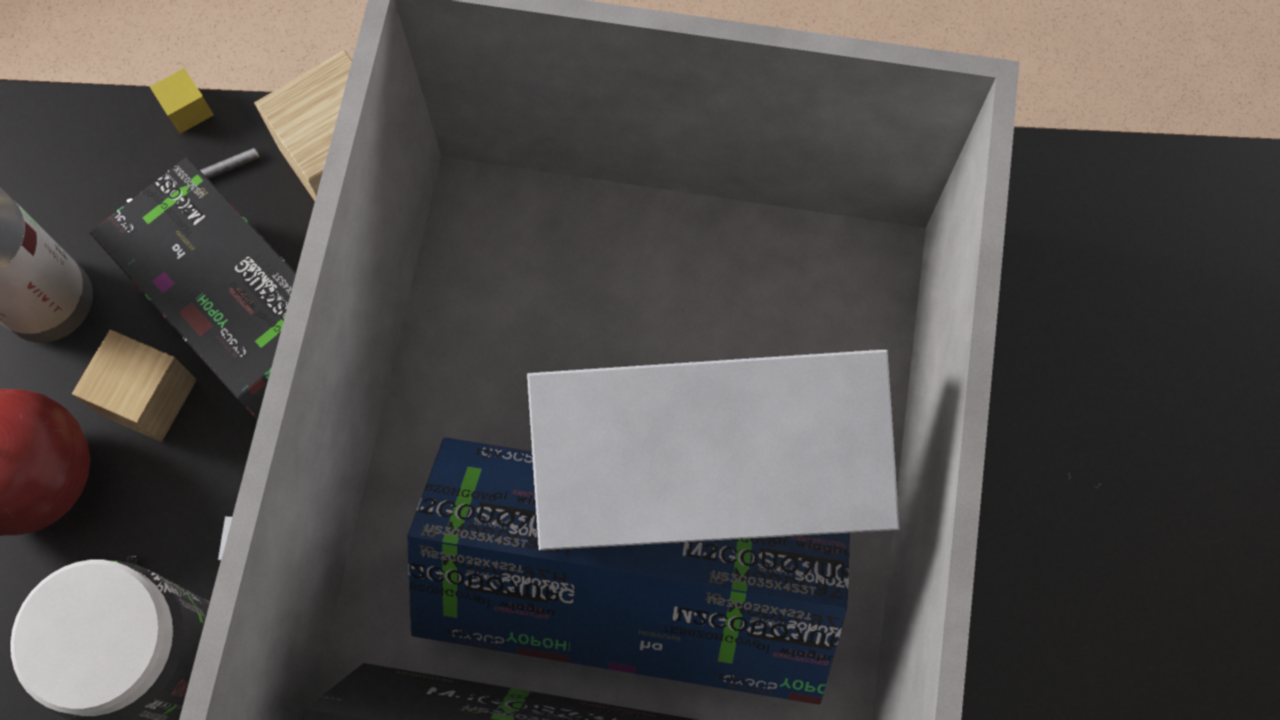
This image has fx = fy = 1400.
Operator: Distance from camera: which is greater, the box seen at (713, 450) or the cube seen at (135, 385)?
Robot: The cube
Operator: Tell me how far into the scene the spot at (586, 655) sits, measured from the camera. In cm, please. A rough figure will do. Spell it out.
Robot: Sixty-seven centimetres
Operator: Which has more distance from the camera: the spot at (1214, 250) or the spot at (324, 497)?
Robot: The spot at (1214, 250)
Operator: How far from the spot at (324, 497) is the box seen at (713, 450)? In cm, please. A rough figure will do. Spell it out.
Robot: Twenty centimetres
